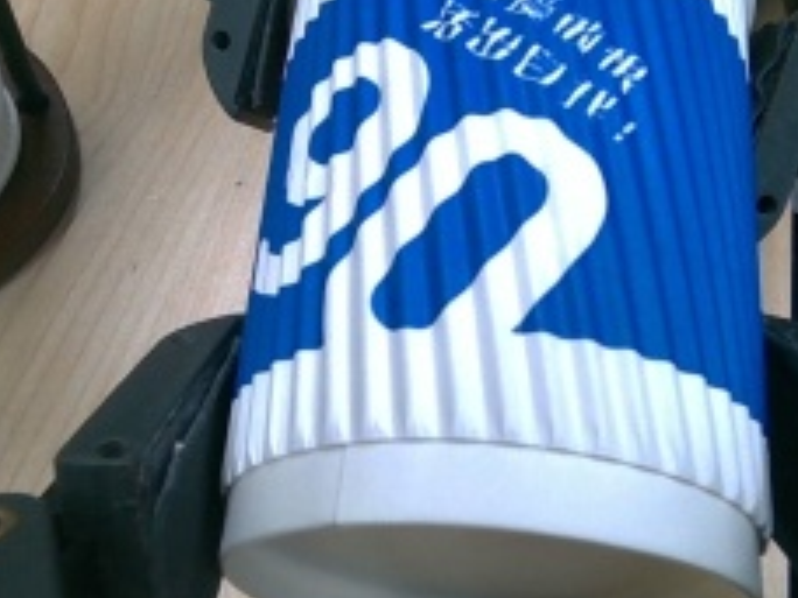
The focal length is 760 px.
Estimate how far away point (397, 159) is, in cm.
6.8
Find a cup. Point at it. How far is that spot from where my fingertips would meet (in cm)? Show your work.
Where the fingertips would meet: at (478, 372), depth ≈ 11.4 cm
Cup: at (495, 253), depth ≈ 6.3 cm
Ahead = object depth - fingertip depth = 6.3 - 11.4 = -5.1 cm
Right of the fingertips ≈ -0.3 cm
Down from the fingertips ≈ -1.3 cm
Distance = sqrt(ahead^2 + right^2 + down^2) = sqrt((-5.1)^2 + (-0.3)^2 + (-1.3)^2) = 5.3 cm
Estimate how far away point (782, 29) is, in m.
0.115
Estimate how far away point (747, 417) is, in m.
0.066
